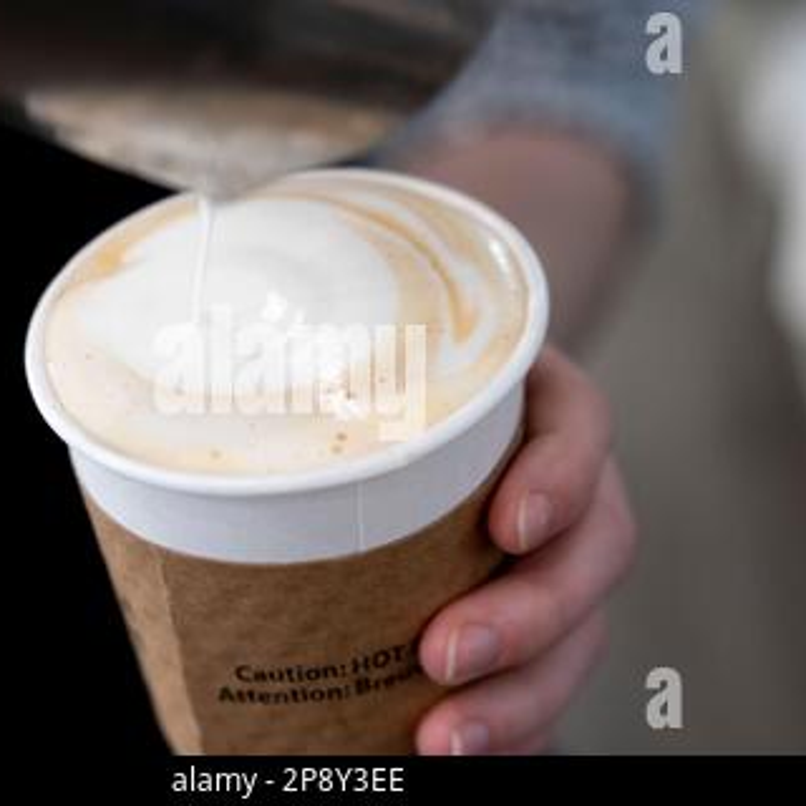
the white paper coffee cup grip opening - 9.1 cm
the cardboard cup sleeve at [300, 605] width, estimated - 6.7 cm
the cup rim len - 8.7 cm
